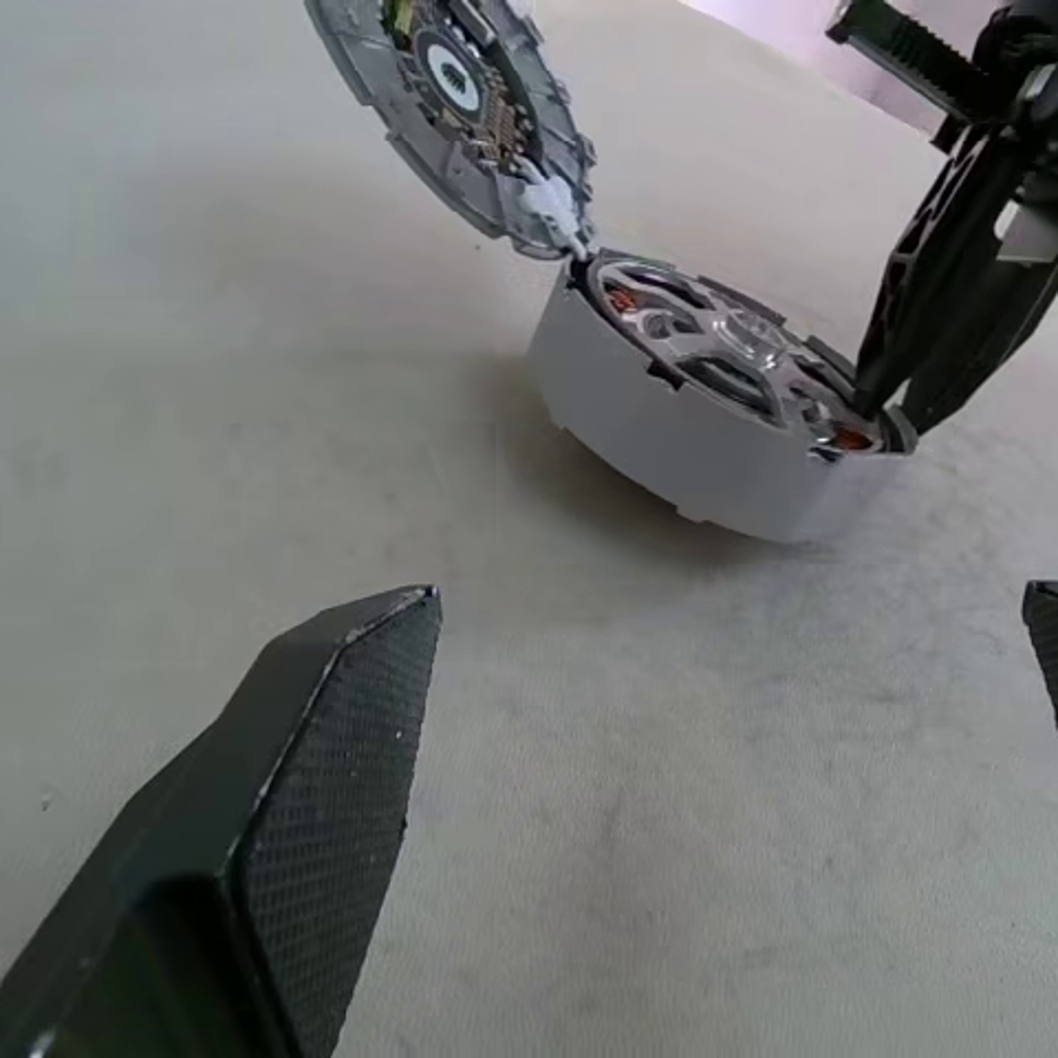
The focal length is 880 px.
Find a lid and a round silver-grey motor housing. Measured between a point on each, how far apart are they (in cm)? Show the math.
Lid: pixel (463, 89), depth ≈ 18.7 cm
Round silver-grey motor housing: pixel (684, 380), depth ≈ 17.8 cm
Difference in the image plane ≈ 8.0 cm
Depth difference = 18.7 − 17.8 = 0.9 cm
Total distance = √(difference in the image plane² + depth difference²) = √(8.0² + 0.9²) = 8.1 cm
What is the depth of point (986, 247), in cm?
20.1
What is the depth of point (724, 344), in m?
0.205
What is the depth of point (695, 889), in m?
0.143
